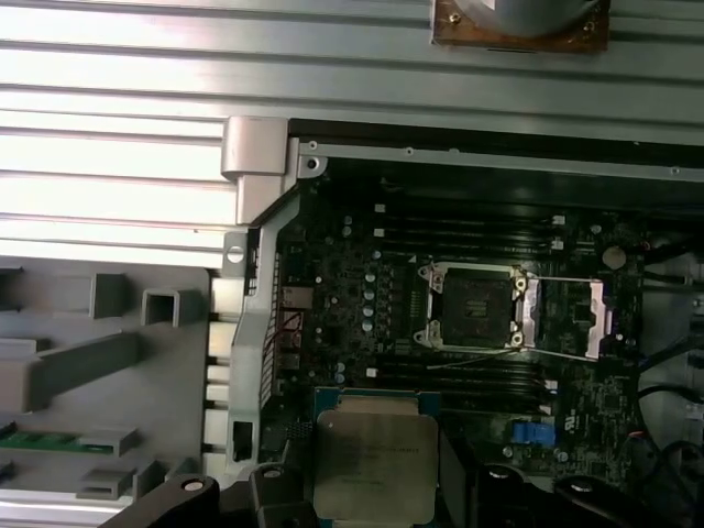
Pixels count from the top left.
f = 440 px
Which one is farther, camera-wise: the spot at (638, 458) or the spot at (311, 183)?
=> the spot at (638, 458)
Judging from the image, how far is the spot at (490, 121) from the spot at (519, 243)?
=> 4.6 inches
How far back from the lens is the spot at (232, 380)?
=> 8.7 inches
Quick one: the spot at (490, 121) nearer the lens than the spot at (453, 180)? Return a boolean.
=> false
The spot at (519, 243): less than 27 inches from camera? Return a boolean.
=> true
